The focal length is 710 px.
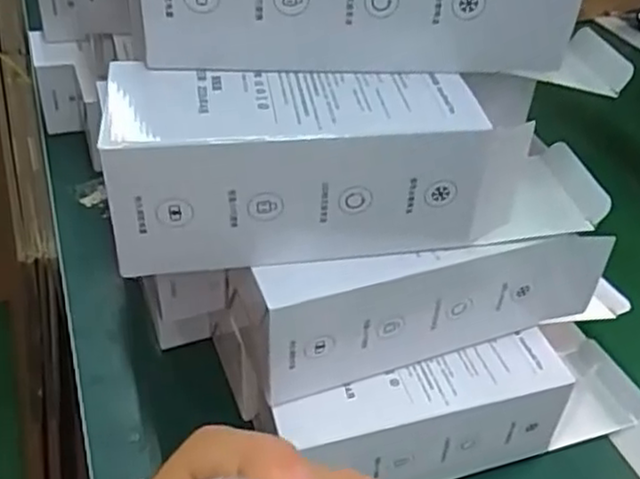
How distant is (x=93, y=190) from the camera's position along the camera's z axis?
1.951 ft

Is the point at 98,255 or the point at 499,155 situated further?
the point at 98,255

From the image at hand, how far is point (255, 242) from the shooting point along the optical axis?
0.320 m

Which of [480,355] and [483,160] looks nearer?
[483,160]

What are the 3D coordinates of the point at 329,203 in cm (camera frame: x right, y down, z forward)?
(0.5, -1.6, 31.1)

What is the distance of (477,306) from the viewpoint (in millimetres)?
367

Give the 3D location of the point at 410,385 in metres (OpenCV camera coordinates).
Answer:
(0.048, 0.076, 0.368)

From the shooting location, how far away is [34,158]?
0.665 metres

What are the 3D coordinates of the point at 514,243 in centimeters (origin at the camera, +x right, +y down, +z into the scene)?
(9.7, 0.2, 34.7)

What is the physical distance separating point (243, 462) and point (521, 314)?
244mm

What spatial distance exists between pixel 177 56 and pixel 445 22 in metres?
0.121

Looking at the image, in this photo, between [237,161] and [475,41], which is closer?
[237,161]

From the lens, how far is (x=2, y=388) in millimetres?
1410

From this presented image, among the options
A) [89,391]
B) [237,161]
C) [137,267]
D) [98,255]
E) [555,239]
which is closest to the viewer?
[237,161]

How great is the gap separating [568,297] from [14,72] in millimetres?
625

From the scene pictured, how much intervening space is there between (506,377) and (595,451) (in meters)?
0.107

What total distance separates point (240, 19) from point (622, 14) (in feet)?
2.704

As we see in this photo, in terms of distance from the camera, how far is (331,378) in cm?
35.8

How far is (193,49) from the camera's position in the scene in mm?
315

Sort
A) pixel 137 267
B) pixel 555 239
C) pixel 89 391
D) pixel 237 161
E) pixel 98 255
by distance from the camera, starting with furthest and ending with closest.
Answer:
pixel 98 255 → pixel 89 391 → pixel 555 239 → pixel 137 267 → pixel 237 161

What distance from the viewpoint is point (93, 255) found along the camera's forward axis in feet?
1.800

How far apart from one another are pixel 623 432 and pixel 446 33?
274mm

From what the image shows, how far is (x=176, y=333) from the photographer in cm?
47.0
